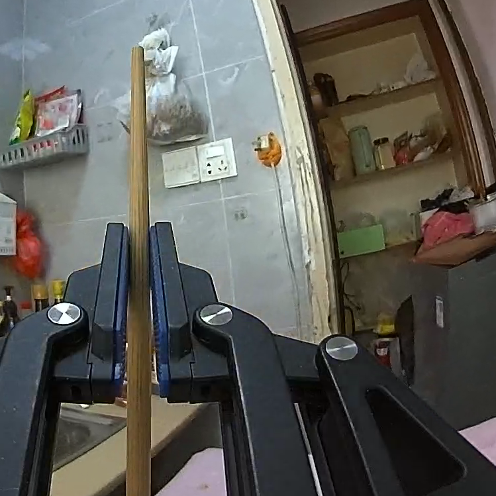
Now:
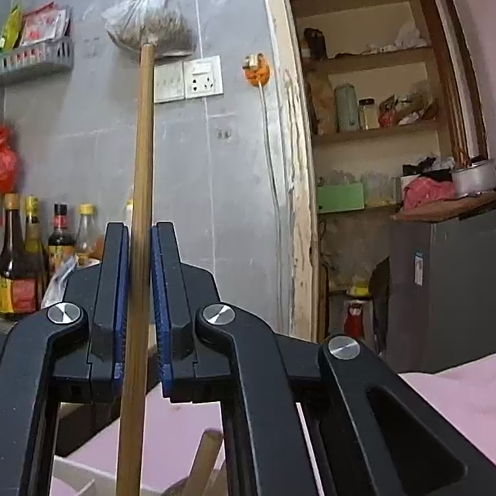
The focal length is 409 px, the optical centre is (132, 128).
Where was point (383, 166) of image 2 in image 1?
[401, 203]
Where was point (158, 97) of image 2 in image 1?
[174, 182]
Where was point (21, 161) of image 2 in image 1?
[45, 245]
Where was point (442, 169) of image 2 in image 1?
[459, 200]
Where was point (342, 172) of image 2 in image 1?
[361, 213]
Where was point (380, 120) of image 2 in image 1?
[395, 157]
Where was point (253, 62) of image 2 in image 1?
[264, 144]
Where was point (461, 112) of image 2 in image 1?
[475, 142]
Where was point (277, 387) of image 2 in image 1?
on the gripper
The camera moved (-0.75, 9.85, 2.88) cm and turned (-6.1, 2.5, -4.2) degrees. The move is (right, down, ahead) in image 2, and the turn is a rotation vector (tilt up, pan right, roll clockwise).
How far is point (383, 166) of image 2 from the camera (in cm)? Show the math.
In image 1: (401, 203)
Lens distortion: too large to triangulate
Estimated depth ≈ 178.9 cm
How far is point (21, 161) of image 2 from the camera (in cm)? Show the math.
In image 1: (45, 245)
Lens distortion: too large to triangulate
Estimated depth ≈ 107.7 cm
